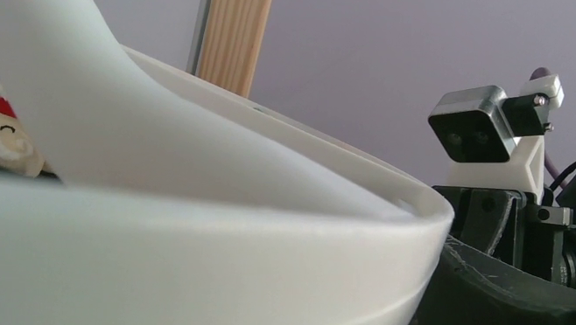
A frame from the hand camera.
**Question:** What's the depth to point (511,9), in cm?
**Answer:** 50.6 cm

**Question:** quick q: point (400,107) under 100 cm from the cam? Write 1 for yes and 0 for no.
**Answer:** 1

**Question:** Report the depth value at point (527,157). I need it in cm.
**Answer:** 19.8 cm

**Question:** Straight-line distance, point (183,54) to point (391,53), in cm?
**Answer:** 35.8 cm

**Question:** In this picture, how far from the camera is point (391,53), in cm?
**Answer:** 58.7 cm

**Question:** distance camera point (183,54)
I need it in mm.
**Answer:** 682 mm

